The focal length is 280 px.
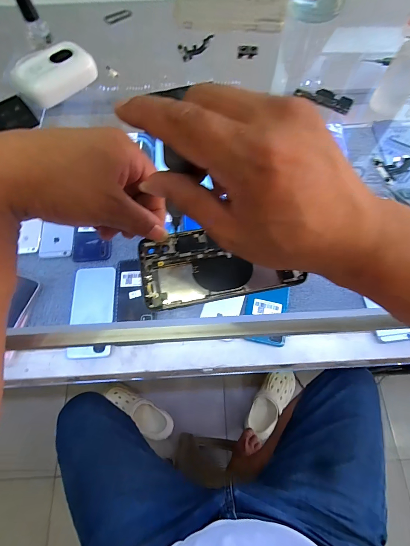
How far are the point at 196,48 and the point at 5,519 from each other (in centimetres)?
131.0

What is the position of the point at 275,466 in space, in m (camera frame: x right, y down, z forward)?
(0.135, 0.369, 0.537)

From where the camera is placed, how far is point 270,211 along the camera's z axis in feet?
0.45

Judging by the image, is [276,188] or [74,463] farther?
[74,463]

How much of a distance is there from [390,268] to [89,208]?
18.9 centimetres

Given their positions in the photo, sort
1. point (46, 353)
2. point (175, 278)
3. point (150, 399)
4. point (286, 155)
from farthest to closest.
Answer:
1. point (150, 399)
2. point (46, 353)
3. point (175, 278)
4. point (286, 155)

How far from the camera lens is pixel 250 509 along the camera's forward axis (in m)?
0.48

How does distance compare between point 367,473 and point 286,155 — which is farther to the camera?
point 367,473

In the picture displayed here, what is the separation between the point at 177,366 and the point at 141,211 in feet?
1.08

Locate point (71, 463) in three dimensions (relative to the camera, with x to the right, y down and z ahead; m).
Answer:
(-0.259, 0.371, 0.548)

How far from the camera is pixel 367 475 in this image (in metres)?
0.50

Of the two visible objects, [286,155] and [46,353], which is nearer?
[286,155]

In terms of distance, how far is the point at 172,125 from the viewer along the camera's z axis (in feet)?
0.46

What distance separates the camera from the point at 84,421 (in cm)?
58.7

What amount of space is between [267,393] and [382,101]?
0.92 m

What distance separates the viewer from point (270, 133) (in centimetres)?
12.2

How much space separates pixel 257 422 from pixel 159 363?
2.203ft

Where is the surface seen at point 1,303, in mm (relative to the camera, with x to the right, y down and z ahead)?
(-138, 21, 191)

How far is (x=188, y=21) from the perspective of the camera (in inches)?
15.08

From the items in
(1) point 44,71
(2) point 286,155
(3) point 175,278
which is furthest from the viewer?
(1) point 44,71

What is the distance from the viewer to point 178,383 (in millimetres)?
1037

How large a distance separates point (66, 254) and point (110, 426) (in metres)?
0.36

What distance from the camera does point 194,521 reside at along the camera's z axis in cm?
47.0
